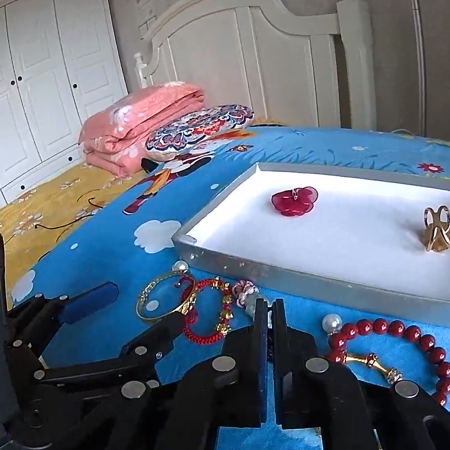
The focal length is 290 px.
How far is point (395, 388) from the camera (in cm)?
6.6
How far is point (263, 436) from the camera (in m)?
0.14
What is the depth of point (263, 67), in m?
0.94
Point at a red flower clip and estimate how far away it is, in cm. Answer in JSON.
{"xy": [292, 203], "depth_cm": 29.5}
